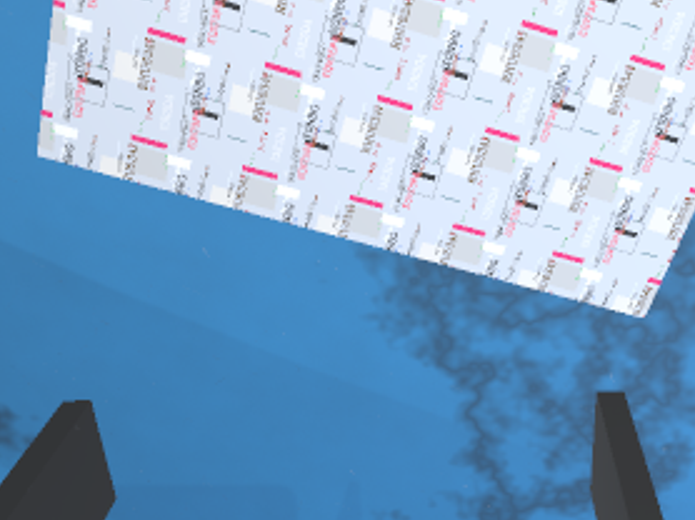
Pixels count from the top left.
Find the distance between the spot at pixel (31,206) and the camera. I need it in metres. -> 0.368m
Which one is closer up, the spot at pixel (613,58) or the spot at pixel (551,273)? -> The spot at pixel (613,58)
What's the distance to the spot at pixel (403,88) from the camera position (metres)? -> 0.314m
